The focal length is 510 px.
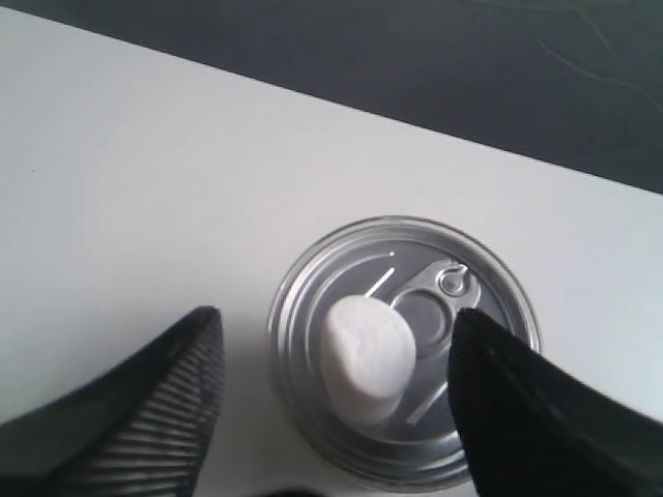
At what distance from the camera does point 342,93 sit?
0.669m

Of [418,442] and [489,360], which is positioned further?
[418,442]

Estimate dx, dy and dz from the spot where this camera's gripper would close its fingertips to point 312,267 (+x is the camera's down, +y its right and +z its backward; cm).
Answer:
(-2.2, -0.7, -2.8)

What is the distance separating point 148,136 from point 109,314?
114mm

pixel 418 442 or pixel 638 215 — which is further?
pixel 638 215

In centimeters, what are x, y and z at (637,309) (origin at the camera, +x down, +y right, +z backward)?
(4.1, 15.5, -26.1)

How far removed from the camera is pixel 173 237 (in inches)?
11.33

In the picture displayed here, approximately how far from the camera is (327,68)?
25.29 inches

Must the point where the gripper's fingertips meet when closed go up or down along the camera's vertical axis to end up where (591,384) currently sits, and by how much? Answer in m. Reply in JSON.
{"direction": "down", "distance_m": 0.041}

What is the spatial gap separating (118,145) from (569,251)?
270mm

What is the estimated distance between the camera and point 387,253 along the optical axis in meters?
0.150

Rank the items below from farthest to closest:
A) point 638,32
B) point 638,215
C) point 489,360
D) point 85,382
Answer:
point 638,32
point 638,215
point 85,382
point 489,360

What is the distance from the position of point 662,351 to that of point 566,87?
0.371 meters

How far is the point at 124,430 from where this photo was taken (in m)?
0.068

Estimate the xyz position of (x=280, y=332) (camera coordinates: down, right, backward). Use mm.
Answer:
(29, -14, -141)

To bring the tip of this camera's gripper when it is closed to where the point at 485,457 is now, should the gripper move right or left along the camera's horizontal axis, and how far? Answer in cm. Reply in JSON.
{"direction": "right", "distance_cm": 2.8}

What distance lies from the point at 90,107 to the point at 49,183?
0.193 feet

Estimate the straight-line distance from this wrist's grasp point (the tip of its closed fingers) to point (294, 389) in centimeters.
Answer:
2.0

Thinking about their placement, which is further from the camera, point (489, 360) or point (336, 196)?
point (336, 196)

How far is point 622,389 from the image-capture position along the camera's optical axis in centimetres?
24.4

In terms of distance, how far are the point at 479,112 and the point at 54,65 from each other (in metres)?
0.452

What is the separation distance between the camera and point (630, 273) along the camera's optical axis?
26.9cm

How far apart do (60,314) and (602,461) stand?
0.273 metres

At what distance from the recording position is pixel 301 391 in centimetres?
13.4

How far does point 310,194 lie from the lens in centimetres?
29.8

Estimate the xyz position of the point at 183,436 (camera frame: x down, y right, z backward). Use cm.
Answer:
(3.8, -2.7, -9.4)

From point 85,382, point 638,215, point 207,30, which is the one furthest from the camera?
point 207,30
